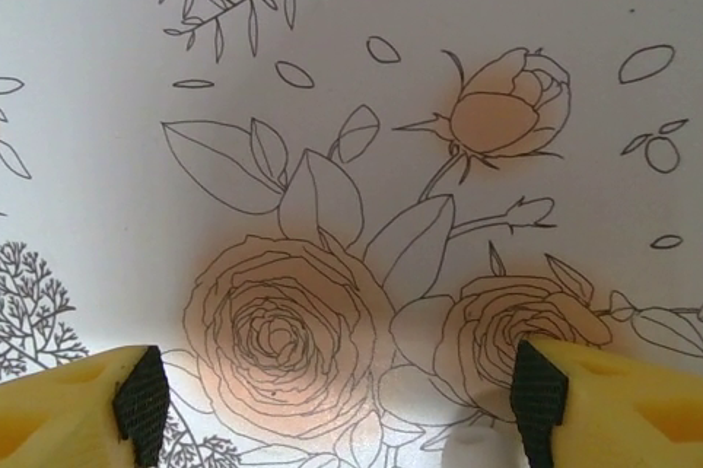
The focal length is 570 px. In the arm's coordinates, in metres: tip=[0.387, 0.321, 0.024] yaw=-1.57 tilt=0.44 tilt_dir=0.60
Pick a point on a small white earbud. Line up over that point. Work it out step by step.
Small white earbud: pixel (479, 467)
Where the gripper would land: (353, 350)
Offset right in the picture ≈ 0.022 m
Offset up in the picture ≈ -0.019 m
Picture right, in the arm's axes = (cos(yaw), sin(yaw)) = (cos(-1.57), sin(-1.57)) = (0.001, -1.000)
Picture up, in the arm's axes = (-sin(yaw), cos(yaw)) = (1.000, 0.001)
Move = offset right * picture right + offset up * picture up = 0.022 * (0.001, -1.000) + (-0.019) * (1.000, 0.001) = (-0.019, -0.022) m
New position = tip + move = (0.387, 0.321) + (-0.019, -0.022) = (0.368, 0.299) m
Distance to move = sqrt((-0.019)^2 + (-0.022)^2) = 0.029 m
Lined up already (within 0.02 m)? 0.029 >= 0.02, so no
